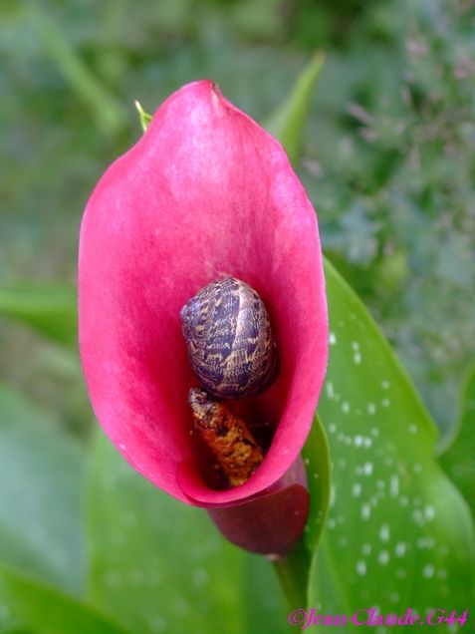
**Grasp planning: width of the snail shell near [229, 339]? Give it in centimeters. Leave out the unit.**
2.6

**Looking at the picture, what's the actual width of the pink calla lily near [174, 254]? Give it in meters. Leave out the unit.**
0.055

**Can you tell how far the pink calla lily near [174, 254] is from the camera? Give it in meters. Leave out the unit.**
0.291

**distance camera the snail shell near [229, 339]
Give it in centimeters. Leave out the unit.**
27.4

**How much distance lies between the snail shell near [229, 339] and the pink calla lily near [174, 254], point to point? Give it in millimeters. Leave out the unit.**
29

